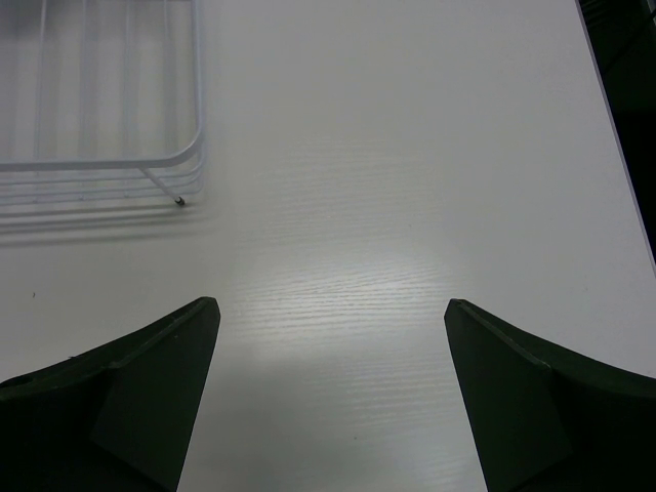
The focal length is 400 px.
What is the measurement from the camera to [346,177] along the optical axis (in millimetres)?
335

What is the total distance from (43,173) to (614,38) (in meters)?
0.630

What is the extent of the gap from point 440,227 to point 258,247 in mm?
149

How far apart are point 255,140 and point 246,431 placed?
223 millimetres

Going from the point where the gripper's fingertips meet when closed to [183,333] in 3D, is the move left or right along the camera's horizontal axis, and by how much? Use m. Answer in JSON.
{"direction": "left", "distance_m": 0.041}

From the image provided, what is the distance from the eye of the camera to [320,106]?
0.348m

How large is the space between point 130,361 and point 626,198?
0.429 metres

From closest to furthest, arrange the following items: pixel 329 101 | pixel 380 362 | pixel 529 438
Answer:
1. pixel 529 438
2. pixel 380 362
3. pixel 329 101

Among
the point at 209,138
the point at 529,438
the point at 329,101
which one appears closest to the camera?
the point at 529,438

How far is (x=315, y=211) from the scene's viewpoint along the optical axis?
1.064 ft

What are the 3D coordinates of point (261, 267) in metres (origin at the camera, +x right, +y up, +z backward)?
(-0.056, -0.012, -0.308)

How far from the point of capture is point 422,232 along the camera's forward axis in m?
0.333

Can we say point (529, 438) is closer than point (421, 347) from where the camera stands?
Yes

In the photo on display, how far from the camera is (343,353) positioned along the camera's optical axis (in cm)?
30.1

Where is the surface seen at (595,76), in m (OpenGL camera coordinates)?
(0.260, 0.175, -0.400)

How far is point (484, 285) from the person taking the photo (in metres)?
0.329

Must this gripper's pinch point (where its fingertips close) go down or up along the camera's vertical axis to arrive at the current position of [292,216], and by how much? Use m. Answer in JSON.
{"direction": "up", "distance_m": 0.049}

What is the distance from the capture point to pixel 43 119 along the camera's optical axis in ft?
1.024

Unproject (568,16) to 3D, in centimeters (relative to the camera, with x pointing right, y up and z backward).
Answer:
(24.1, 24.3, -41.3)

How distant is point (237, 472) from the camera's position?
0.894 ft

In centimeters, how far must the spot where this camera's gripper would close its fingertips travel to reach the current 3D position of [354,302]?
16.4

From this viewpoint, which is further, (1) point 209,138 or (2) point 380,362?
(1) point 209,138

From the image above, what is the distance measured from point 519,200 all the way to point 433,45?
0.168m

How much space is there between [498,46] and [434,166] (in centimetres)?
15.3

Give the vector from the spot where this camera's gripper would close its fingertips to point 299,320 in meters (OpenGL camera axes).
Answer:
(-0.024, -0.030, -0.153)

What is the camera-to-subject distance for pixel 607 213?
36.3 centimetres

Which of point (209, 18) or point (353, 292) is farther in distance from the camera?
point (209, 18)
